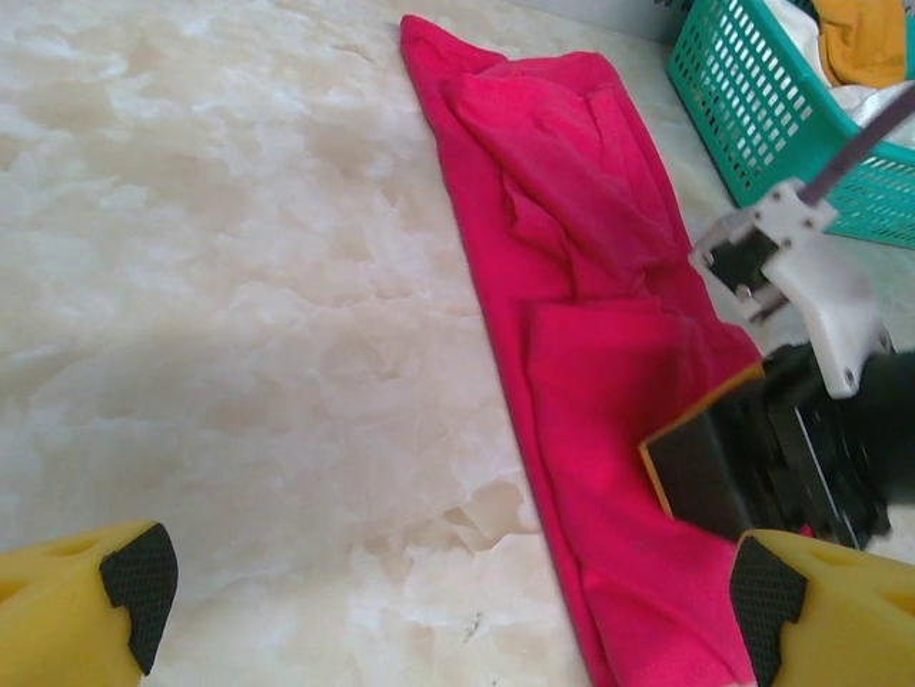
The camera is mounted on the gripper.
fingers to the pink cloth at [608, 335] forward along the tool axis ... 200 millimeters
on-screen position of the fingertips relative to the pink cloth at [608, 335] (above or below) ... below
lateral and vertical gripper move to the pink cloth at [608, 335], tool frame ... 82 millimeters to the right, then 52 millimeters down
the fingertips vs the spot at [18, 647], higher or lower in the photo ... higher
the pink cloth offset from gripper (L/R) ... 82 millimeters to the right
